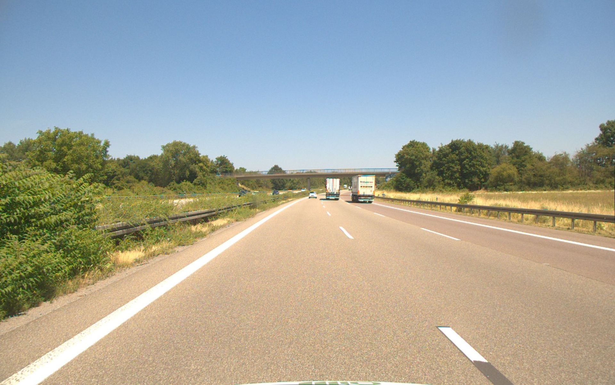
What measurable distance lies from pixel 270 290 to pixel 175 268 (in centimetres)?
303

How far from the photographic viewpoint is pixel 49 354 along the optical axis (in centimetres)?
491

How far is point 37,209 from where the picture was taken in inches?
319

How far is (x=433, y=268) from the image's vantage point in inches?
431

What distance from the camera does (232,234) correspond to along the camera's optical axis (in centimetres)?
1890

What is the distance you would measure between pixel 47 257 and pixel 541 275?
8.87 m

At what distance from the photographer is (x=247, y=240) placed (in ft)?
55.0

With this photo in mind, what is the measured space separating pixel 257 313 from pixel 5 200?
4035 mm

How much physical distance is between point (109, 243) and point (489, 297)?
24.0 feet

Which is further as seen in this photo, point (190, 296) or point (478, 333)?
point (190, 296)

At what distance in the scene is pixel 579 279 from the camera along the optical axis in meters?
9.79

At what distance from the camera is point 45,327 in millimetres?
5892

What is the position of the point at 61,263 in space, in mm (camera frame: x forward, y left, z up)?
(7536, 3655, -1034)

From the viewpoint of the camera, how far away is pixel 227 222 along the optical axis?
25480 millimetres

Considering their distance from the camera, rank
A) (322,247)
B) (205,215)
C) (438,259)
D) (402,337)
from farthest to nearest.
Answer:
(205,215) → (322,247) → (438,259) → (402,337)

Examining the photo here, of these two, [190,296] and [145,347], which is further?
[190,296]

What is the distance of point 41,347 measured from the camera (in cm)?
509

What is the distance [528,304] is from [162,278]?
609 centimetres

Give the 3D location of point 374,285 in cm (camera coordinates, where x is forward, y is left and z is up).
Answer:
(866, -104, -154)

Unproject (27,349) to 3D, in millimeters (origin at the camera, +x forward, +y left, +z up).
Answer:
(4995, 2752, -1468)

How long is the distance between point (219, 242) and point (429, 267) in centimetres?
734

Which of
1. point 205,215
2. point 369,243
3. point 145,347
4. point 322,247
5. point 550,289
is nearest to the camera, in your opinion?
point 145,347

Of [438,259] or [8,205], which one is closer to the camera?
[8,205]
